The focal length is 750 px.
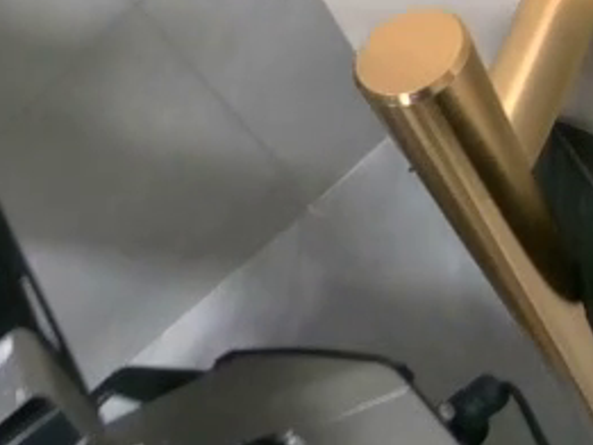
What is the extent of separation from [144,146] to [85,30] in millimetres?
154

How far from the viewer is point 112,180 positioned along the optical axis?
0.762 m

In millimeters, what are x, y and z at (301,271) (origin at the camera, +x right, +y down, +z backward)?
(2, 60, -933)

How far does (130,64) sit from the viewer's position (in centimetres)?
67.4

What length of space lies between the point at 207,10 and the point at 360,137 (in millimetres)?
279

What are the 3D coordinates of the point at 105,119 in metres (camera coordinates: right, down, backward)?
(-0.188, -0.101, -0.705)

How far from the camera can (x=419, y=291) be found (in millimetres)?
855

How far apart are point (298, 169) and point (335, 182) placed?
62 millimetres

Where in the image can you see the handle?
[485,191]

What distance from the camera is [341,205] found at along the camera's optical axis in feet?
3.080

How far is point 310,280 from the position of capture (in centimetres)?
92.2

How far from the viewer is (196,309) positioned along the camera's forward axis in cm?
96.9

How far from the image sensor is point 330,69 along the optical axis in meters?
0.783

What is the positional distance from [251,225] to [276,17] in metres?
0.281

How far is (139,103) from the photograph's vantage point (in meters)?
0.710
